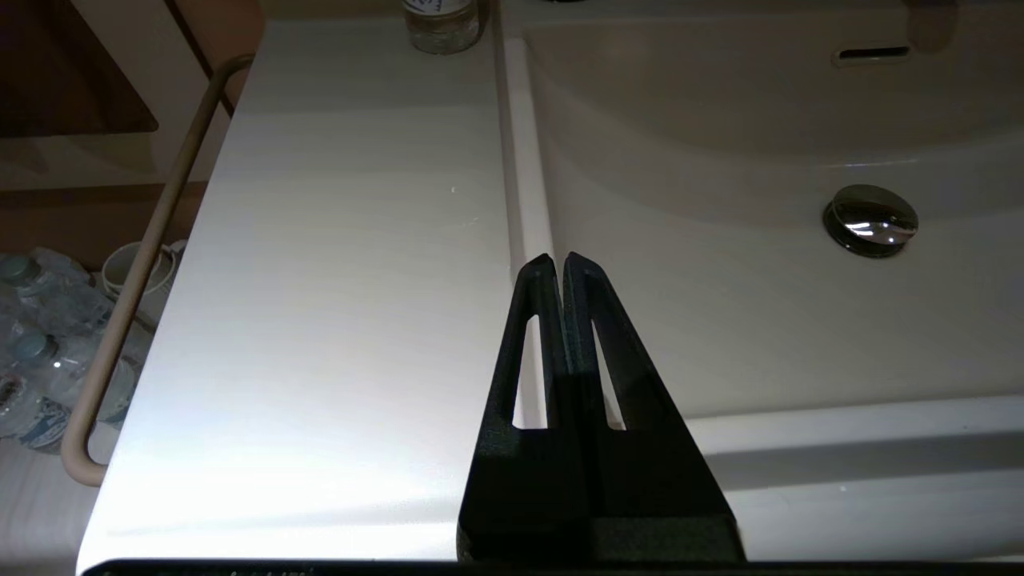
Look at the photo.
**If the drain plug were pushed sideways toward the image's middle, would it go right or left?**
left

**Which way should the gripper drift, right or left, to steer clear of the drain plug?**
left

